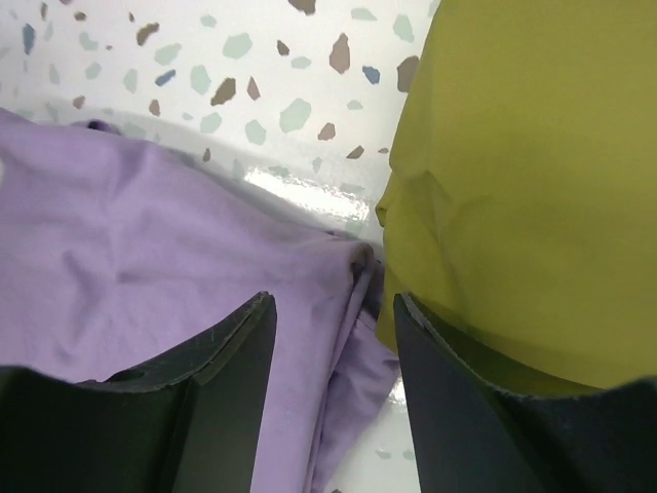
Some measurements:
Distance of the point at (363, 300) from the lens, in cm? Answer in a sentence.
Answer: Its depth is about 21.1 centimetres.
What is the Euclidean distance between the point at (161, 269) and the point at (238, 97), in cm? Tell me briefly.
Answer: Approximately 11.3 centimetres.
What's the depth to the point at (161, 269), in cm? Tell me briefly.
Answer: Depth: 24.1 centimetres.
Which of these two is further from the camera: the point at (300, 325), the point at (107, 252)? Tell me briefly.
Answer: Looks like the point at (107, 252).
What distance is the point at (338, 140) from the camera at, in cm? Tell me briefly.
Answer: Close to 22.0 centimetres.
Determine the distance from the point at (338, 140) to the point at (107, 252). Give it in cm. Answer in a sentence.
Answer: I'd say 15.8 centimetres.
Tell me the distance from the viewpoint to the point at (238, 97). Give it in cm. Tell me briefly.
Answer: Somewhere near 23.9 centimetres.
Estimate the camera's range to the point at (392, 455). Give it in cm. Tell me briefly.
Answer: About 21.7 centimetres.
